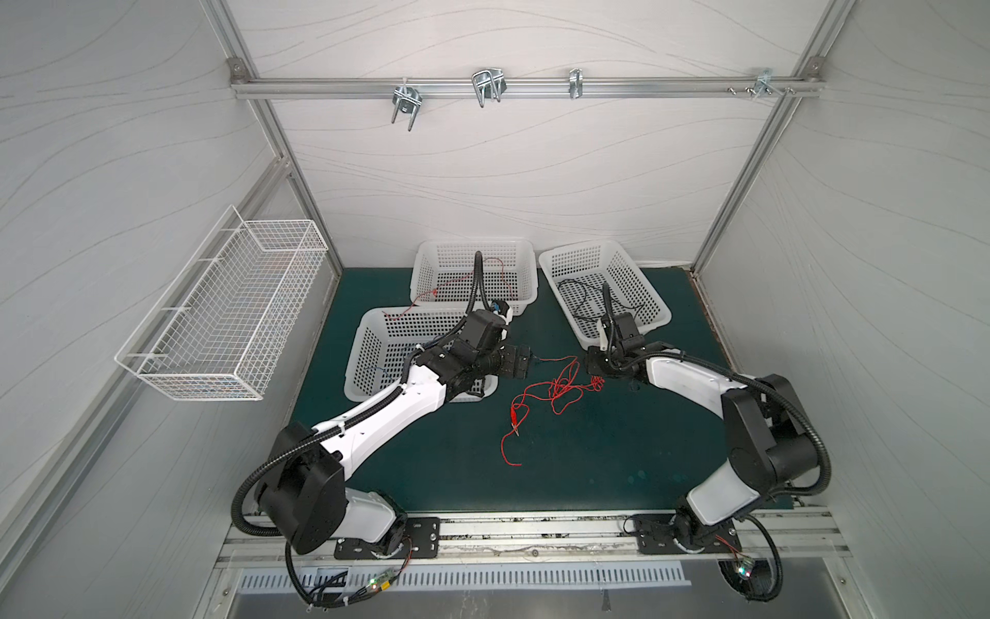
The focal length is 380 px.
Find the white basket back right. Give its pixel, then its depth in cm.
(576, 274), 121.3 cm
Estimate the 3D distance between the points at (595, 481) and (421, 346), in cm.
50.4
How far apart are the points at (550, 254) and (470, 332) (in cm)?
58.3
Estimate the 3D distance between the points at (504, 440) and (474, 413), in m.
0.098
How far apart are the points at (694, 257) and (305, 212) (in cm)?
121.7
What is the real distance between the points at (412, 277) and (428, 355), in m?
0.536
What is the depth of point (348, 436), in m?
0.451
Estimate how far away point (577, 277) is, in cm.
121.3
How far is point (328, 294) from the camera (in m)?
1.220
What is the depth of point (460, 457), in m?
0.862
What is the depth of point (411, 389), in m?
0.535
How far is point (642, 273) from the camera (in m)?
1.094
